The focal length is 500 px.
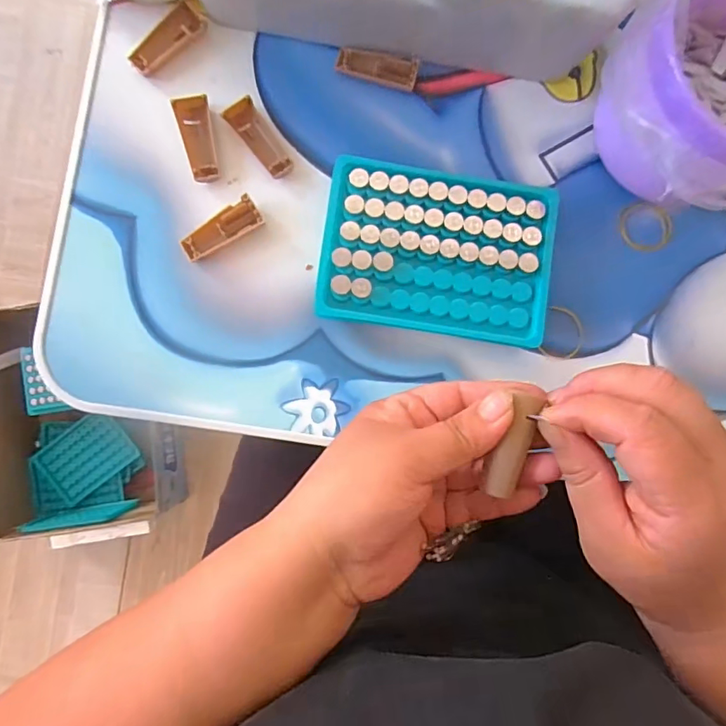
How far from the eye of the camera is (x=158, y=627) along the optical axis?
210 mm

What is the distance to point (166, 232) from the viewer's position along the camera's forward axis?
30.4cm

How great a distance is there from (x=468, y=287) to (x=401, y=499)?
139 millimetres

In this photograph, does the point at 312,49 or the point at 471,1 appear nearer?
the point at 471,1

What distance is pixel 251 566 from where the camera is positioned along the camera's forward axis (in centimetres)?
20.8

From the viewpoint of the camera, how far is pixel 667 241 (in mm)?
316

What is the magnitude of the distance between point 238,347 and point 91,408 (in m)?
0.09

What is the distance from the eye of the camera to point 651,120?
0.813 feet

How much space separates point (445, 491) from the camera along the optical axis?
258mm

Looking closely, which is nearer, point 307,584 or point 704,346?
point 307,584

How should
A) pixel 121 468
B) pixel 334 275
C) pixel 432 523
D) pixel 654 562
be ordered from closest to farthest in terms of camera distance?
1. pixel 654 562
2. pixel 432 523
3. pixel 334 275
4. pixel 121 468

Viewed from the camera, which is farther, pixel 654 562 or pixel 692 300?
pixel 692 300

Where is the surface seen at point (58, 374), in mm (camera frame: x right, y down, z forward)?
(-176, 7, 291)

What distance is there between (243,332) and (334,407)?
71 millimetres

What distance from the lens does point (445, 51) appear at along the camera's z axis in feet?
0.99

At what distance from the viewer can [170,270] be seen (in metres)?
0.30

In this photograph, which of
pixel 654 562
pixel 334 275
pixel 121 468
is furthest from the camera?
pixel 121 468

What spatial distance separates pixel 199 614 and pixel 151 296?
0.590 ft

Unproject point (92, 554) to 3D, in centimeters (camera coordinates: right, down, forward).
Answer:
(-42.8, 30.3, 79.7)

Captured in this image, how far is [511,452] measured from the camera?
228 millimetres

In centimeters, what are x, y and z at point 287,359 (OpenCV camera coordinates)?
(-4.5, -0.2, 29.9)

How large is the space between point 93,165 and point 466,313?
0.789 feet

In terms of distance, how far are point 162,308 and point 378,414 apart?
0.496ft
